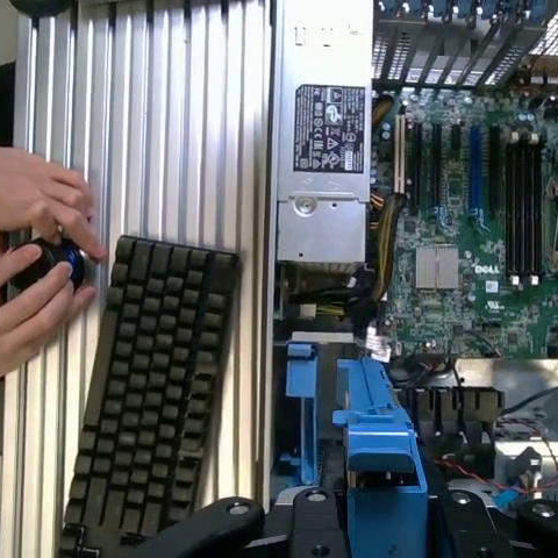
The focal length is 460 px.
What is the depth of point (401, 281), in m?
0.479
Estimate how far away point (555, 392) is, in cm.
43.6
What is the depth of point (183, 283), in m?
0.458
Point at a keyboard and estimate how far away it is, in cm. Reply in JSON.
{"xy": [157, 378], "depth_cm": 45.1}
